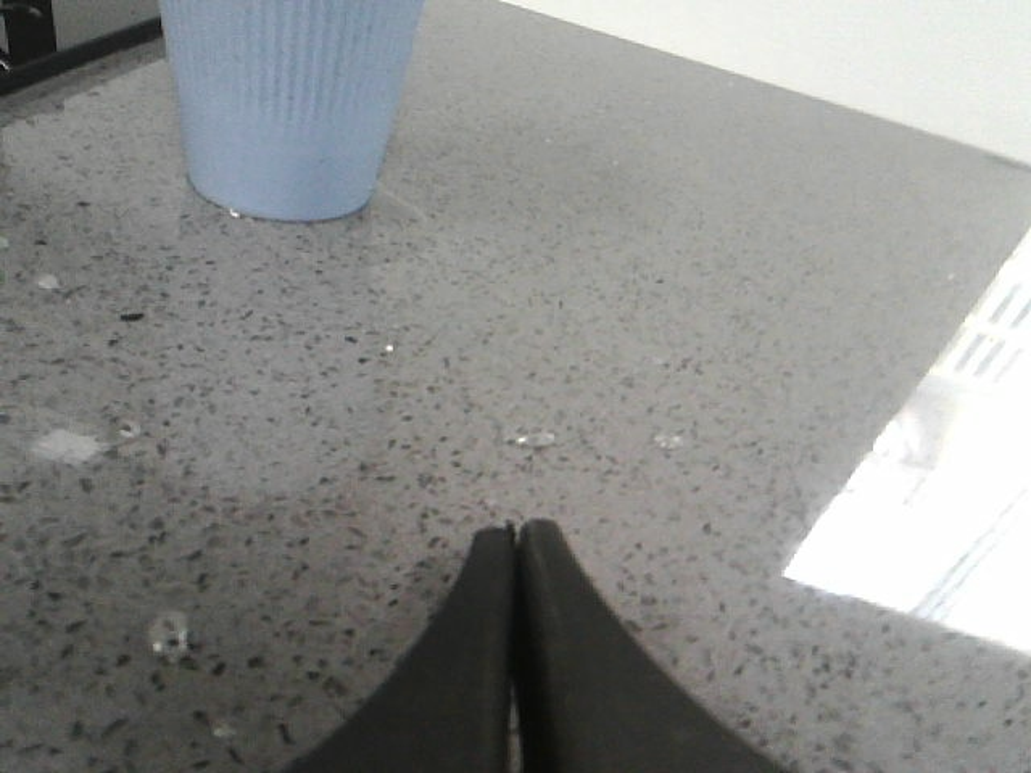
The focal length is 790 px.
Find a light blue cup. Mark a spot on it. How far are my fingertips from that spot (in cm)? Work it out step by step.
Where the fingertips would meet: pixel (526, 583), depth ≈ 11.7 cm
Light blue cup: pixel (287, 84), depth ≈ 20.3 cm
Forward = object depth - fingertip depth = 20.3 - 11.7 = 8.6 cm
Right of the fingertips ≈ -6.1 cm
Down from the fingertips ≈ -10.5 cm
Distance = sqrt(forward^2 + right^2 + down^2) = sqrt(8.6^2 + (-6.1)^2 + (-10.5)^2) = 14.9 cm
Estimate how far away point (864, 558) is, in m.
0.184
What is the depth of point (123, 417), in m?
0.162
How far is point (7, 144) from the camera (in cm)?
23.2
